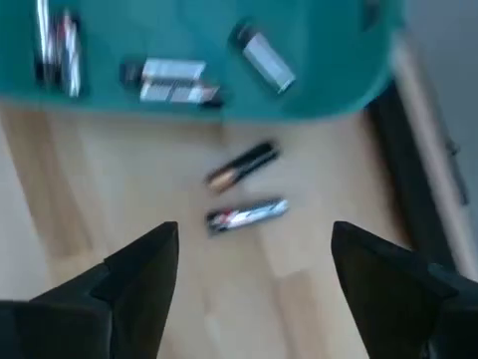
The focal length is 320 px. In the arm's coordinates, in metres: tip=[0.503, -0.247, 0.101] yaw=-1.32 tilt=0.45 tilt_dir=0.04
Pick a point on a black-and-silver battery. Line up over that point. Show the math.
Black-and-silver battery: pixel (230, 218)
Spot straight below the gripper: (227, 222)
Error right in the image ≈ 0.002 m
Error up in the image ≈ 0.001 m
Image right, in the arm's axes = (cos(yaw), sin(yaw)) = (cos(-1.32), sin(-1.32)) = (0.248, -0.969)
Image up, in the arm's axes = (-sin(yaw), cos(yaw)) = (0.969, 0.248)
Move = error right · image right + error up · image up = 0.002 · (0.248, -0.969) + 0.001 · (0.969, 0.248) = (0.001, -0.002) m
Goal = tip + move = (0.503, -0.247) + (0.001, -0.002) = (0.504, -0.249) m
Length of the move = √(0.001² + (-0.002)²) = 0.002 m
Lined up to begin with (within 0.02 m)? 0.002 < 0.02, so yes
